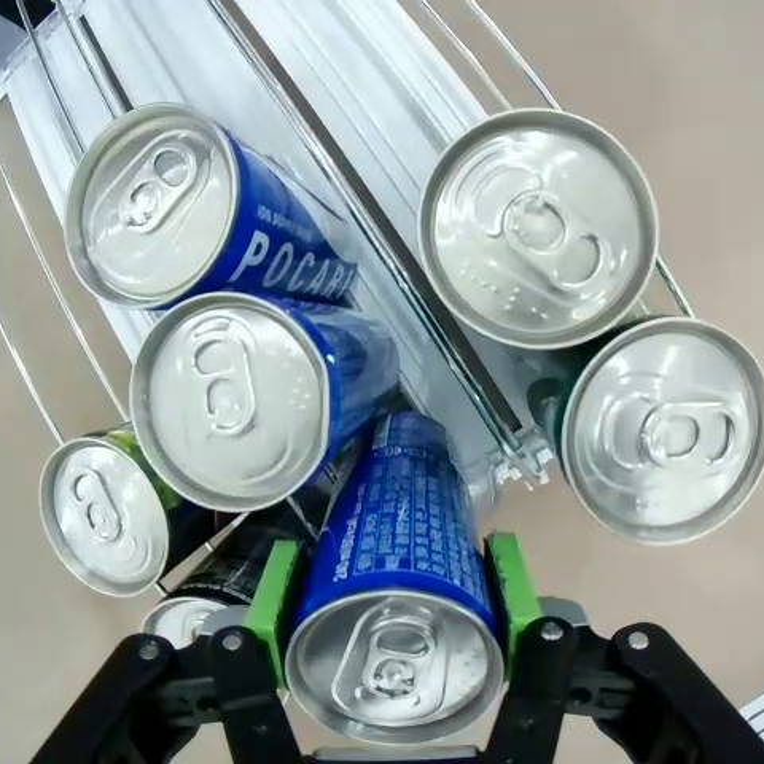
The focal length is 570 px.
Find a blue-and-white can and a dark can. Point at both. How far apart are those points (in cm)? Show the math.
Blue-and-white can: pixel (252, 389), depth ≈ 12.9 cm
Dark can: pixel (120, 529), depth ≈ 15.8 cm
Difference in the image plane ≈ 6.7 cm
Depth difference = 15.8 - 12.9 = 2.9 cm
Total distance = √(difference in the image plane² + depth difference²) = √(6.7² + 2.9²) = 7.3 cm
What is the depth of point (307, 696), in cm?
11.2
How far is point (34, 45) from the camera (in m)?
0.259
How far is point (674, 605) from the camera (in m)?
0.268
